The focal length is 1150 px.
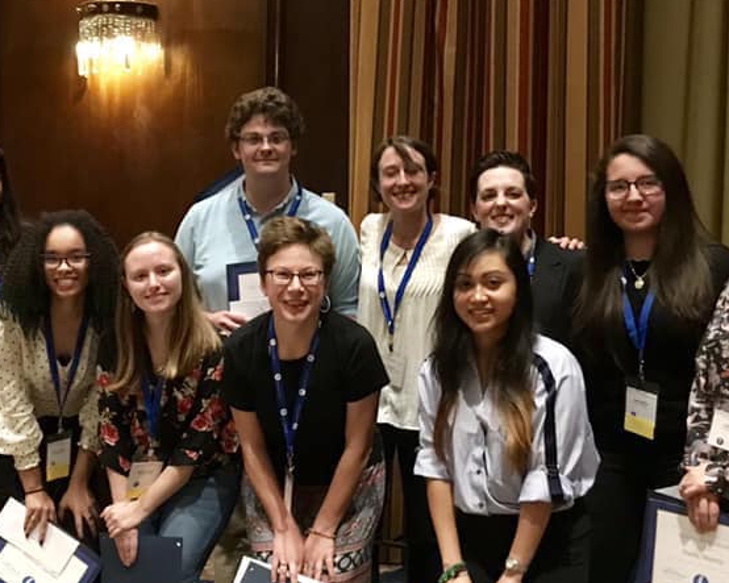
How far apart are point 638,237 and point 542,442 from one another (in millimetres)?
596

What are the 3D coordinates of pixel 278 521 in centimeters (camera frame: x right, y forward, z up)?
(-21, 271, -55)

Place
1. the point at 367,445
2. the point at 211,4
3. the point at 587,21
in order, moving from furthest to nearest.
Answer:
the point at 211,4, the point at 587,21, the point at 367,445

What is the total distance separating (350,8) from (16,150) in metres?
2.03

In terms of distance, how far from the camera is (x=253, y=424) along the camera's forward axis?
2745 millimetres

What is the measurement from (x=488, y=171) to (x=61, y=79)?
10.5 ft

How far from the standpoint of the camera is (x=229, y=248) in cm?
326

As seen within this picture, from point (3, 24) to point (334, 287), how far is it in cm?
335

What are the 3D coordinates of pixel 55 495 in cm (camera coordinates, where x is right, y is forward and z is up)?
(-83, 304, -55)

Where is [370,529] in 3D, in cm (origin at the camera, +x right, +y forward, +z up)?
(1, 279, -59)

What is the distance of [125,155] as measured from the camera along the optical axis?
5374 mm

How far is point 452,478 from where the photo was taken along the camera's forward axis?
2422mm

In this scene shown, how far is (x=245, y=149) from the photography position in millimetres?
3191

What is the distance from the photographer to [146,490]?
9.53ft

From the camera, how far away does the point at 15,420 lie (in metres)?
2.93

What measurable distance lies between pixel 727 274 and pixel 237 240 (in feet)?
4.42

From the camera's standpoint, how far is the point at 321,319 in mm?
2764

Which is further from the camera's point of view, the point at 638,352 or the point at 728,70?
the point at 728,70

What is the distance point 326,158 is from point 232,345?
7.20 ft

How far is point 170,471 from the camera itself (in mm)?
2874

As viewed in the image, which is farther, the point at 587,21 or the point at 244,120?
the point at 587,21

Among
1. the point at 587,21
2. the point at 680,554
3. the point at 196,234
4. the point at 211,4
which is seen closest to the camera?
the point at 680,554

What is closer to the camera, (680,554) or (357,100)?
(680,554)
